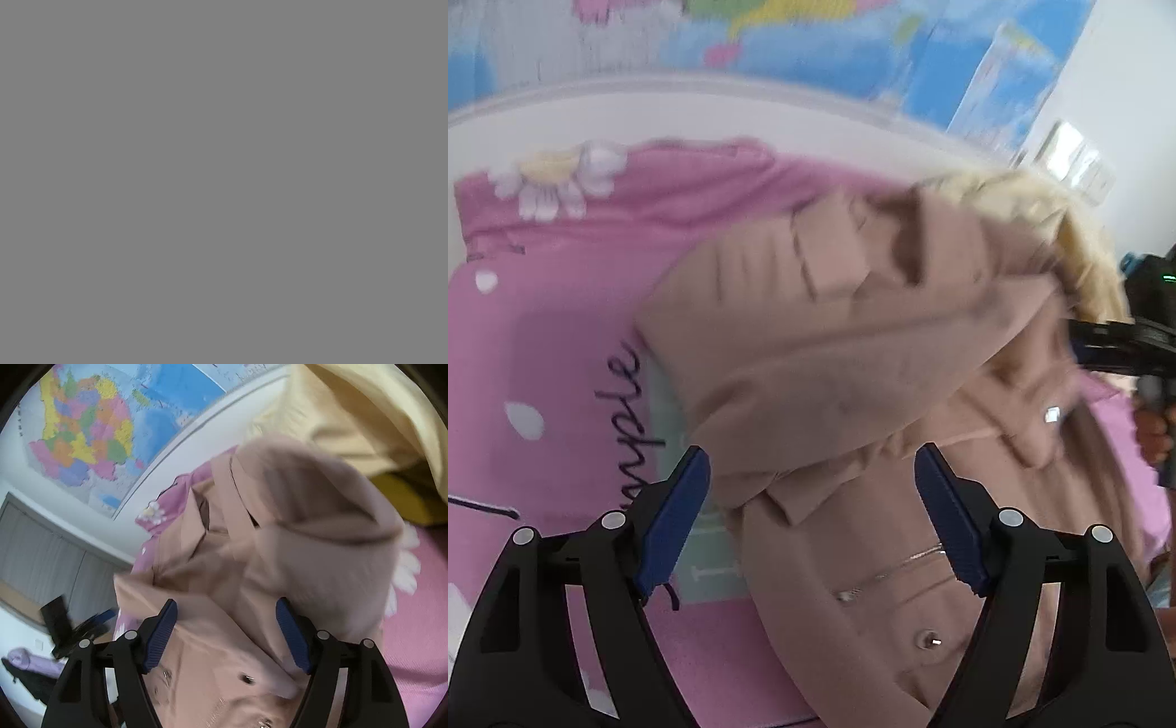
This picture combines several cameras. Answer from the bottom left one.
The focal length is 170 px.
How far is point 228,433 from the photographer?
0.285 m

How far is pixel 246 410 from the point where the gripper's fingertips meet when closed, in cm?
31.5

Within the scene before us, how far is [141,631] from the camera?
7.3 centimetres

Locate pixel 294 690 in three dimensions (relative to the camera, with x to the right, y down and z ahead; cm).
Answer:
(4.4, 8.4, 7.6)

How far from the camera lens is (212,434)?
298mm

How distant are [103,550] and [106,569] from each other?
15.2cm

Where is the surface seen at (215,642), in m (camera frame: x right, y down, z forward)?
(-0.005, 0.059, 0.108)

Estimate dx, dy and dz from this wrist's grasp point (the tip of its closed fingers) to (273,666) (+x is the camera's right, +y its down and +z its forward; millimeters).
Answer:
(30, 32, -41)

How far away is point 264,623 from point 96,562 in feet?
4.730

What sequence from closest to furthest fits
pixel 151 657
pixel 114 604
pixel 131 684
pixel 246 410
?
pixel 131 684 < pixel 151 657 < pixel 246 410 < pixel 114 604

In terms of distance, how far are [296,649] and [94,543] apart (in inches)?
57.83

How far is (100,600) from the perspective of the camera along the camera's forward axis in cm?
111.2

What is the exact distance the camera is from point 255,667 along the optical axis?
0.090 metres

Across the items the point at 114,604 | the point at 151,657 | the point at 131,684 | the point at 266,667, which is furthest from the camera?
the point at 114,604

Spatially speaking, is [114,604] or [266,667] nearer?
[266,667]

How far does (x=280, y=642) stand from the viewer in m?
0.096

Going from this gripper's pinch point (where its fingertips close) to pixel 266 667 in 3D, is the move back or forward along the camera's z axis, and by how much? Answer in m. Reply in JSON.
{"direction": "back", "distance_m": 0.041}

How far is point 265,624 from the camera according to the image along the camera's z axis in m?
0.108

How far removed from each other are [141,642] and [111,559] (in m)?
1.432

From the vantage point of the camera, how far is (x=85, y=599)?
1014 mm

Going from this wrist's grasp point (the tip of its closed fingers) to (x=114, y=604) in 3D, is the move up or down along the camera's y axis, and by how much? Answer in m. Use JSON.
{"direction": "down", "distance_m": 0.367}

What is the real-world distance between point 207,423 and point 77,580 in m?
1.384

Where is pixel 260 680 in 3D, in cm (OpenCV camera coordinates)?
(2.3, 7.6, 8.4)

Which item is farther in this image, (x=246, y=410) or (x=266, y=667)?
(x=246, y=410)

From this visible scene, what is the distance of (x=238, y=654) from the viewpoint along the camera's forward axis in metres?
0.098

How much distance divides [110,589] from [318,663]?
1.503 meters

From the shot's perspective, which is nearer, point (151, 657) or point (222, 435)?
point (151, 657)
